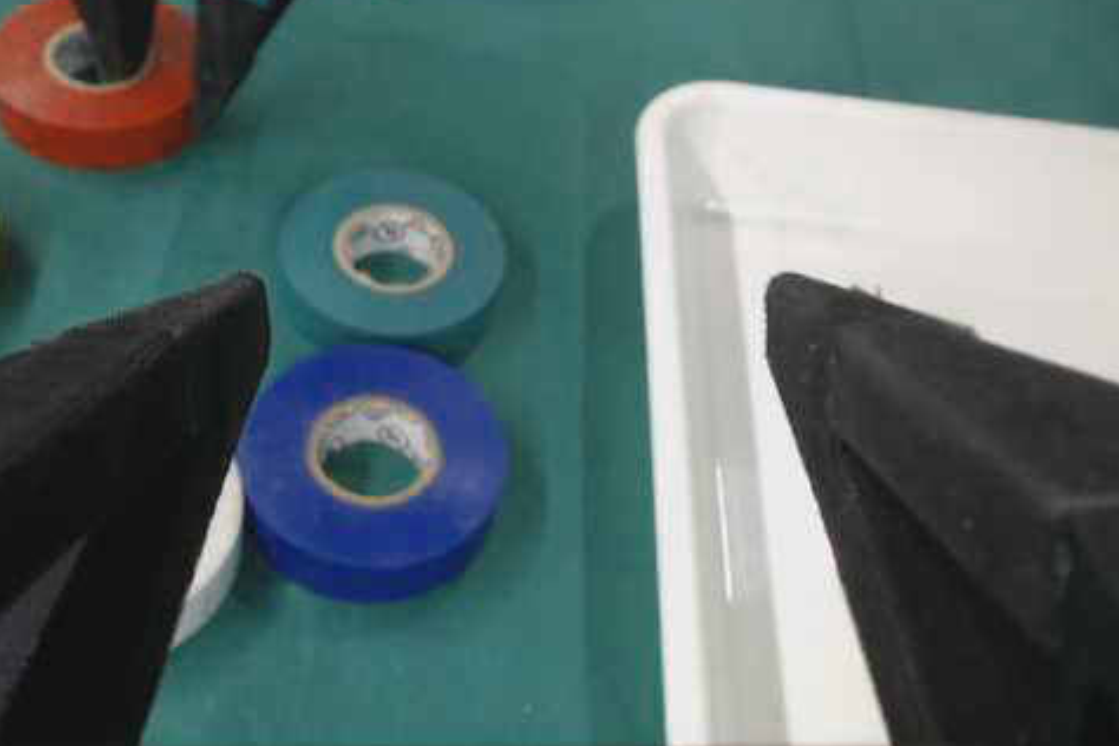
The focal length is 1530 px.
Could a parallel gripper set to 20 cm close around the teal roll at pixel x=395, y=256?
Yep
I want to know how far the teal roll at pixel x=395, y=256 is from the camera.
48.7 cm
